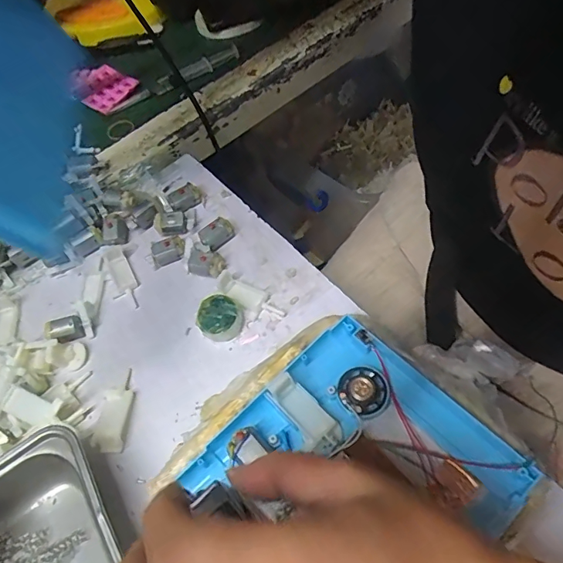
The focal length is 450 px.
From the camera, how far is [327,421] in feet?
0.865

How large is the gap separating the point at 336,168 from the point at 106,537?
0.934 metres

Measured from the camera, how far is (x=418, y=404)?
10.70 inches

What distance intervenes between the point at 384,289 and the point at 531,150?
223 mm

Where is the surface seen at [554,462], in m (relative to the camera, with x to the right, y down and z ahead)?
(0.199, 0.132, 0.338)

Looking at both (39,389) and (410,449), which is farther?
(39,389)

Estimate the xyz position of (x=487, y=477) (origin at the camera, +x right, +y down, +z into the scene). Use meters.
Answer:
(0.109, 0.104, 0.245)

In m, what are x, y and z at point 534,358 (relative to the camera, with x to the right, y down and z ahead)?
(0.187, 0.057, 0.341)

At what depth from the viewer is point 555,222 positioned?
0.205 m

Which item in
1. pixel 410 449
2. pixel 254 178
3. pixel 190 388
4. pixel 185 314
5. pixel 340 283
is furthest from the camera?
pixel 254 178

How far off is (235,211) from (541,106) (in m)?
0.265

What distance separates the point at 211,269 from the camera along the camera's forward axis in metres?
0.357

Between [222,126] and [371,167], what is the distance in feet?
2.074

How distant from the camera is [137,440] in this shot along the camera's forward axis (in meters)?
0.307

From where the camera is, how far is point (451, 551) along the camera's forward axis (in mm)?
151

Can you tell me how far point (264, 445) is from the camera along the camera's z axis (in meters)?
0.259

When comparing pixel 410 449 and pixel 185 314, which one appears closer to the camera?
pixel 410 449

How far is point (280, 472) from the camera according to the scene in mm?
185

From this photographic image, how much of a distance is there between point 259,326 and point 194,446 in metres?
0.106

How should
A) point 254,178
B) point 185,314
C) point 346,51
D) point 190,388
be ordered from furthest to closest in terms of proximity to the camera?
point 254,178 > point 346,51 > point 185,314 > point 190,388

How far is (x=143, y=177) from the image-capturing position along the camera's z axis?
431 mm

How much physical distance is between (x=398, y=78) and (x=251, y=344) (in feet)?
3.295

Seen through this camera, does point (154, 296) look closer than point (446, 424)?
No
